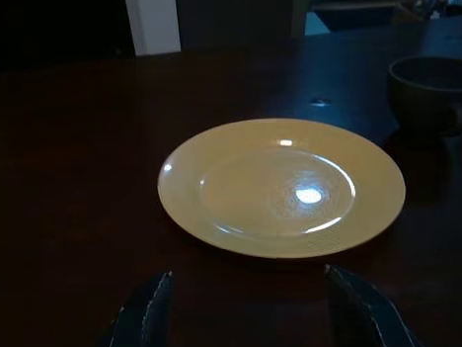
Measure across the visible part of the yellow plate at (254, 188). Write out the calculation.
True size ≈ 20.3 cm
Endpoints: (158, 188), (405, 188)
Size in the image = 405 - 158 = 247 px
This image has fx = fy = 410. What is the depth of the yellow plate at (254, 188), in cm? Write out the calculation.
Distance = focal length * true size / size in the image = 410 * 20.3 / 247 = 33.7 cm
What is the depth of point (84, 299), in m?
0.290
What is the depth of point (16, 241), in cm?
33.9
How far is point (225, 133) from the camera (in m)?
0.409
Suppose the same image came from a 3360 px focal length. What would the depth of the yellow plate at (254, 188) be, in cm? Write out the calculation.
Distance = focal length * true size / size in the image = 3360 * 20.3 / 247 = 276.1 cm
